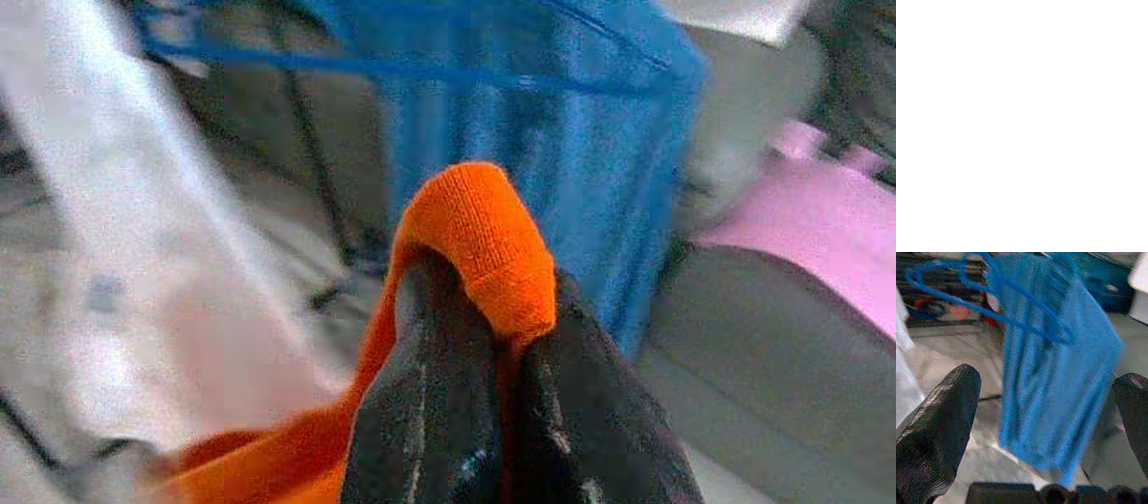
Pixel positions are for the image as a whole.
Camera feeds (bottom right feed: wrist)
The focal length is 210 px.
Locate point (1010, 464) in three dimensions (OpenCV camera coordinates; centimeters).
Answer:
(-4.6, 35.6, 88.1)

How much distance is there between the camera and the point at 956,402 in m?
0.075

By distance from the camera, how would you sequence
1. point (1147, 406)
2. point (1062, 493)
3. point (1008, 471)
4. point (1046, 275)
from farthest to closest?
point (1008, 471)
point (1046, 275)
point (1147, 406)
point (1062, 493)

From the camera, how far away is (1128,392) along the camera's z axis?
90mm

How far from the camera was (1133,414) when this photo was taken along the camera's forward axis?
0.284 ft

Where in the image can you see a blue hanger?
(981, 302)

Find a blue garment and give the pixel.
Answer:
(1055,372)

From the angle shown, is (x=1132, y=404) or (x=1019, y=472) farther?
(x=1019, y=472)

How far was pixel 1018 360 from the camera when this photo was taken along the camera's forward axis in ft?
1.728

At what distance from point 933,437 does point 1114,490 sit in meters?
0.052

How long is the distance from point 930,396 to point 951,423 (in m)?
0.012

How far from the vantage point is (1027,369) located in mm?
519

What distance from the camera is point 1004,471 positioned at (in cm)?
85.2

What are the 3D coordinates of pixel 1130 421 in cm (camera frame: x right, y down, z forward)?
(4.6, 1.9, 8.9)

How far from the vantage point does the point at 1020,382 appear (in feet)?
1.781

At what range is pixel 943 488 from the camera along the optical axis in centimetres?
7.1

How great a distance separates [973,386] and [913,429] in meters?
0.036

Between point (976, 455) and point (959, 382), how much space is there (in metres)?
0.885

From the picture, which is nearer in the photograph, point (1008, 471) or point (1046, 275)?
point (1046, 275)
